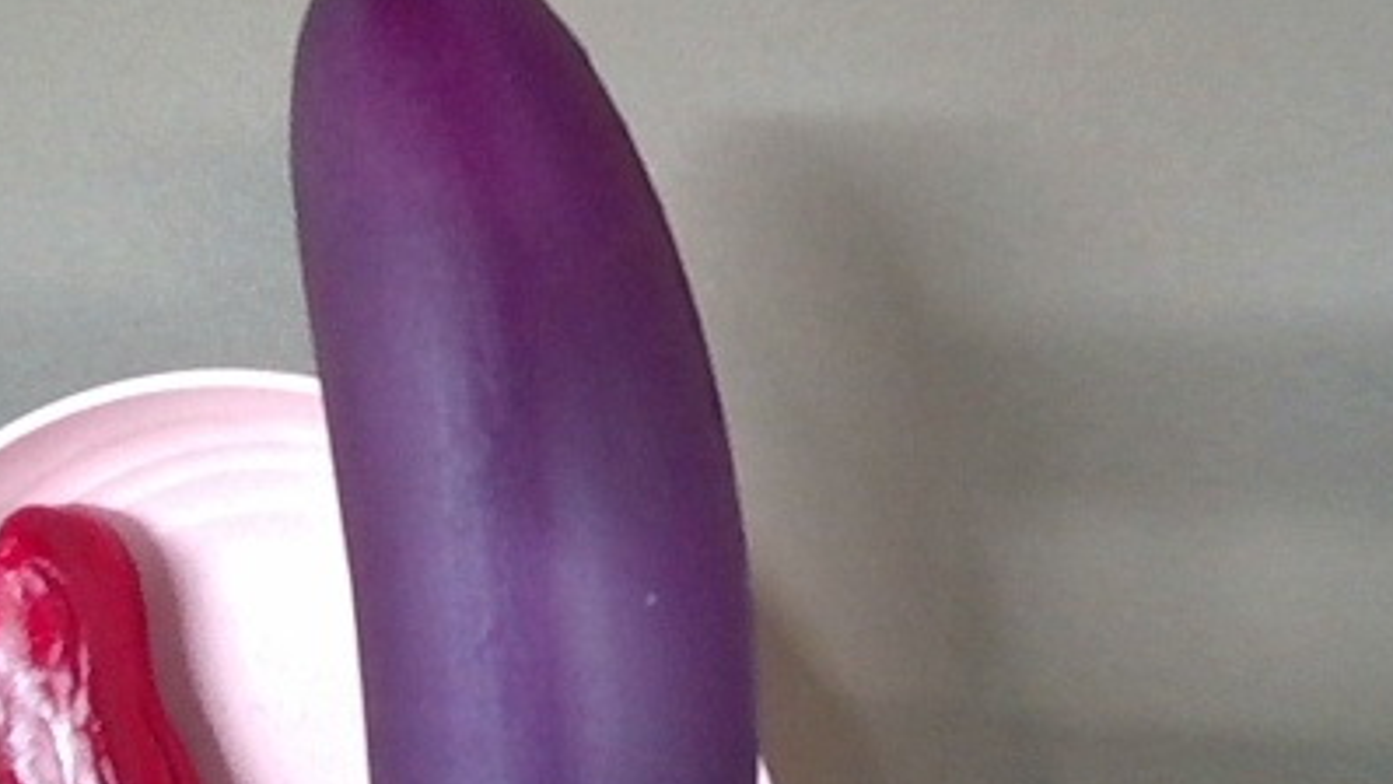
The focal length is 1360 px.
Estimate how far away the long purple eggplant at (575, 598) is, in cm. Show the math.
Actual span ~ 3.3 cm
Edges: (357, 614), (748, 586)
Apparent span = sqrt((748 - 357)**2 + (614 - 586)**2) = 392 px
Distance from the camera = focal length * actual span / apparent span = 1360 * 3.3 / 392 = 11.4 cm
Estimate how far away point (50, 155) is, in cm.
26.7
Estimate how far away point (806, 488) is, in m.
0.24
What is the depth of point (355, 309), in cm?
11.2
